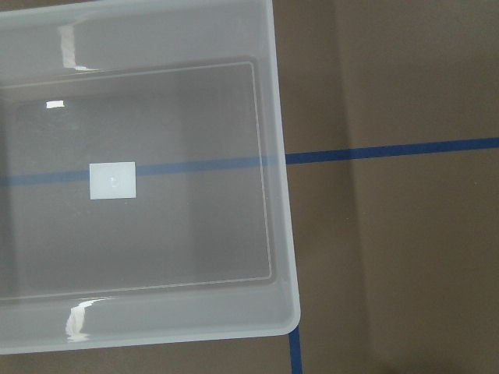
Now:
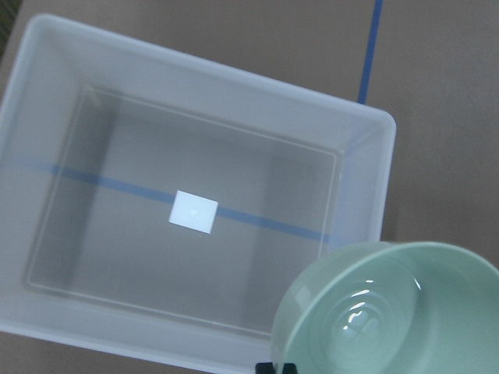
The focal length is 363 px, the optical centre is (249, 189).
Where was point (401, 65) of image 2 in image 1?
out of view
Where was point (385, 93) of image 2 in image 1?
out of view
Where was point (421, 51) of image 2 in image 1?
out of view
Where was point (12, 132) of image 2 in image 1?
out of view
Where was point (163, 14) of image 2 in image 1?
out of view
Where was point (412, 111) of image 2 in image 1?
out of view
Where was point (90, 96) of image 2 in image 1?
out of view
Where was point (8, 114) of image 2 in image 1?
out of view
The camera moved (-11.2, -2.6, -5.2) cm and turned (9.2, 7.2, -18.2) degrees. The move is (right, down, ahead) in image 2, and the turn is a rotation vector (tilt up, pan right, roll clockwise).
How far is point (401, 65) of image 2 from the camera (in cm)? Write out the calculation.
Same point in image 1: out of view, so can't triangulate
Estimated depth ~ 44.6 cm
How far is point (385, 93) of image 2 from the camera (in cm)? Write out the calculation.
Same point in image 1: out of view, so can't triangulate
Estimated depth ~ 43.7 cm
